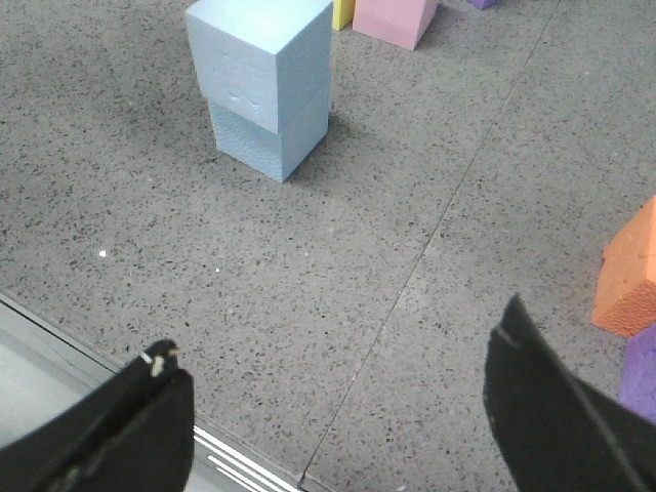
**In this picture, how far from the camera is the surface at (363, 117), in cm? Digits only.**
40.4

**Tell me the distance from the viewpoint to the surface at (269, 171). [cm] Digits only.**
36.0

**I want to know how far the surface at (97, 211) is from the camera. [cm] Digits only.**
34.2

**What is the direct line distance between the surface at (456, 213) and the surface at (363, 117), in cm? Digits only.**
11.1

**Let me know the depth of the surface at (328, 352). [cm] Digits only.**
29.8

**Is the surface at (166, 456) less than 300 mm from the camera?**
yes

